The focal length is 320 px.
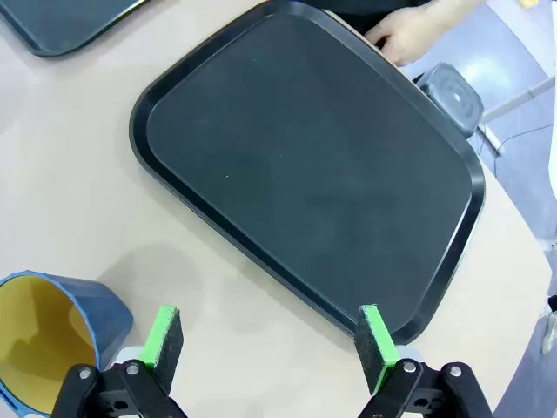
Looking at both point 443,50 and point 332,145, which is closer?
point 332,145

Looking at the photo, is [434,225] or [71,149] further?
[434,225]

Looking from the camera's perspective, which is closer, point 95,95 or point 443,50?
point 95,95

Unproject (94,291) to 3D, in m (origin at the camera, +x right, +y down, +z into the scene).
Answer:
(-0.122, 0.049, 0.179)

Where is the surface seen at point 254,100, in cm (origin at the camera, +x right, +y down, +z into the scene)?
(-2.3, -10.9, 28.3)

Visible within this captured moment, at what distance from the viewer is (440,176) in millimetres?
325

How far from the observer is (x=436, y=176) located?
32.3 cm

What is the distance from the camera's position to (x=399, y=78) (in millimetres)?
324

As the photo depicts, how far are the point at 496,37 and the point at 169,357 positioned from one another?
2896 mm

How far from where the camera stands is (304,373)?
25.9 cm

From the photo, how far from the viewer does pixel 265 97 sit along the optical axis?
11.27 inches

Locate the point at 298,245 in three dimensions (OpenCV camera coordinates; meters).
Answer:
(0.017, 0.025, 0.272)

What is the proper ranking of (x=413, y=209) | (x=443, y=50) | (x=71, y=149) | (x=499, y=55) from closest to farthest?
(x=71, y=149)
(x=413, y=209)
(x=443, y=50)
(x=499, y=55)

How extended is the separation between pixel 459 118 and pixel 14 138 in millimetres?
1236

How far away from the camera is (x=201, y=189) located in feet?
0.85

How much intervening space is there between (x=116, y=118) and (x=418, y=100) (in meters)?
0.32

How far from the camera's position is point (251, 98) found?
0.928 feet

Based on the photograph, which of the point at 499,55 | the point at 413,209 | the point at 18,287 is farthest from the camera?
the point at 499,55

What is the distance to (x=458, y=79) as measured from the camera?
1.02 metres

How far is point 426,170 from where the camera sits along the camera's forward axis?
32.1 cm

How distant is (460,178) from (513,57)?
262.0 centimetres

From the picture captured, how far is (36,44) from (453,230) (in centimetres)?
51.8

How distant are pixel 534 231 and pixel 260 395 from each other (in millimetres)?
2123
